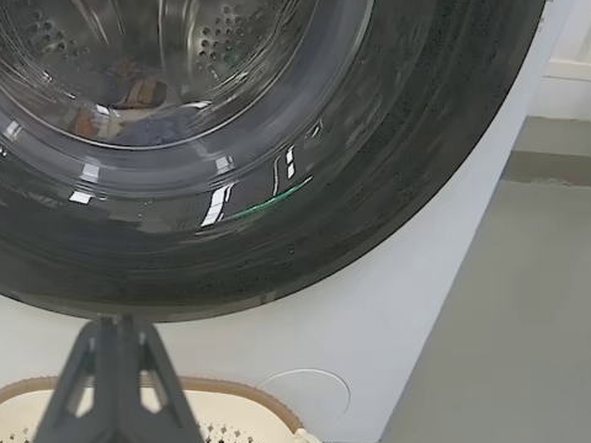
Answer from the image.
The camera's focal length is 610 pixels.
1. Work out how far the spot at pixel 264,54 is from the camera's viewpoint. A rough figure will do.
Estimated at 45 centimetres.
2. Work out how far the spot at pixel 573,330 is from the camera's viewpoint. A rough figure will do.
Estimated at 100 centimetres.
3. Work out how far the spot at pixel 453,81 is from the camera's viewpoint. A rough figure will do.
Estimated at 43 centimetres.
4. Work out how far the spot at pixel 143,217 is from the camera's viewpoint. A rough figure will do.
Estimated at 44 centimetres.
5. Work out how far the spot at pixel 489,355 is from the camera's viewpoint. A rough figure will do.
Estimated at 90 centimetres.
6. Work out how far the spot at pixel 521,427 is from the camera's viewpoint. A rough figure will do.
Estimated at 79 centimetres.
